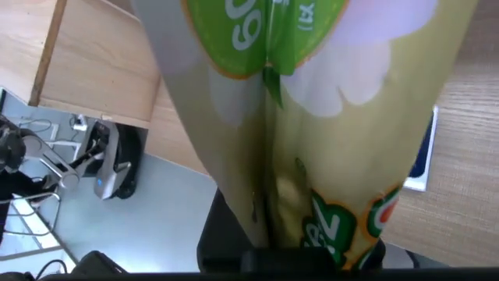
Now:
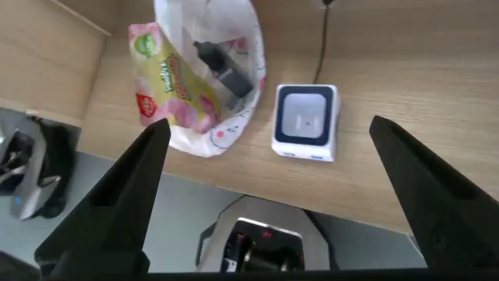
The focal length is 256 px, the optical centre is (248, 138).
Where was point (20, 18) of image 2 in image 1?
[94, 30]
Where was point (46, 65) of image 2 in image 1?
[117, 72]
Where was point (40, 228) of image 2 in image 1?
[118, 206]
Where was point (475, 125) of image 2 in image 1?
out of view
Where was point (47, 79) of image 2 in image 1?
[118, 85]
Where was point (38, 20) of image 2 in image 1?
[109, 30]
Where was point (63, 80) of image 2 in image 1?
[132, 86]
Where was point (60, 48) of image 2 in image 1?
[128, 54]
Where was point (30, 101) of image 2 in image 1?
[105, 108]
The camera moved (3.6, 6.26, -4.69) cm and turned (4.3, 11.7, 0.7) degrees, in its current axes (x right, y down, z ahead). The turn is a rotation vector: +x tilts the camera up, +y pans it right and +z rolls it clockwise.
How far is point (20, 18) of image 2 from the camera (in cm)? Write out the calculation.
In image 1: (94, 30)
Lens distortion: small
With the camera's turn undone = (94, 30) rotated by (-4.3, -11.7, -0.7) degrees = (17, 39)
Disparity in y = 39 − 18 = 21 px
Pixels from centre = 39 − 138 = -99 px
Depth = (focal length × move down − pixels from centre × move ahead) ÷ disparity = (256 × 6.26 − (-99) × (-4.69)) ÷ 21 = (1602.56 − 464.31) ÷ 21 = 1138.25 ÷ 21 = 54.2 cm
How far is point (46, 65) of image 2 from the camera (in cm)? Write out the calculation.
In image 1: (117, 72)
Lens distortion: small
With the camera's turn undone = (117, 72) rotated by (-4.3, -11.7, -0.7) degrees = (45, 87)
Disparity in y = 87 − 65 = 22 px
Pixels from centre = 87 − 138 = -51 px
Depth = (focal length × move down − pixels from centre × move ahead) ÷ disparity = (256 × 6.26 − (-51) × (-4.69)) ÷ 22 = (1602.56 − 239.19) ÷ 22 = 1363.37 ÷ 22 = 62.0 cm
